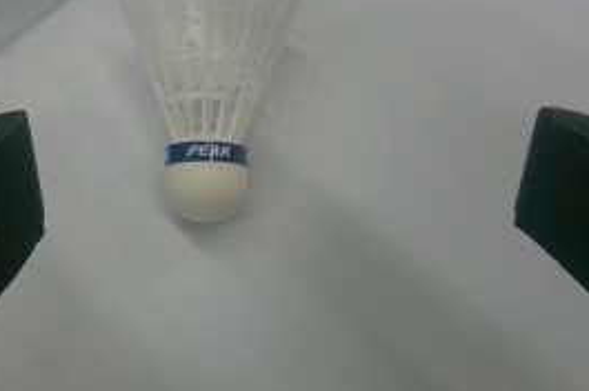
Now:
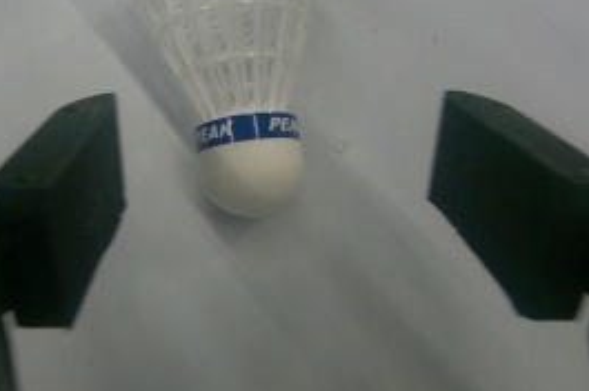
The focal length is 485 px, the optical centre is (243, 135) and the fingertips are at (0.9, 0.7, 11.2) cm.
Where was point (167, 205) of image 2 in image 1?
[138, 213]
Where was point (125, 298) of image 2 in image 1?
[84, 300]
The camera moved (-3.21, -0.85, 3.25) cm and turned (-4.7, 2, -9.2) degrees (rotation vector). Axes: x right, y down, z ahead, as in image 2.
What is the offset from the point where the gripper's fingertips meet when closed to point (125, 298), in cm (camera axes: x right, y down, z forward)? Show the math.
Match in image 1: (84, 300)
Lens distortion: small
With the camera's turn undone = (84, 300) rotated by (4.7, -2, 9.2) degrees = (48, 230)
Parallax in x = 48 - 125 = -77 px
Pixels from centre = 48 - 243 = -195 px
Depth = (focal length * move right - pixels from centre * move ahead) / parallax = (485 * (-3.21) - (-195) * 3.25) / (-77) = (-1556.85 - (-633.75)) / (-77) = -923.1 / (-77) = 12.0 cm
Right of the camera = (x - centre x) * depth / focal length = (125 - 243) * 12.0 / 485 = -2.9 cm
Down from the camera = (y - centre y) * depth / focal length = (298 - 135) * 12.0 / 485 = 4.0 cm
From the fingertips = (right, down, depth) - fingertips = (-2.9, 4.0, 12.0) - (0.9, 0.7, 11.2) = (-3.8, 3.3, 0.8) cm
Between the fingers? no
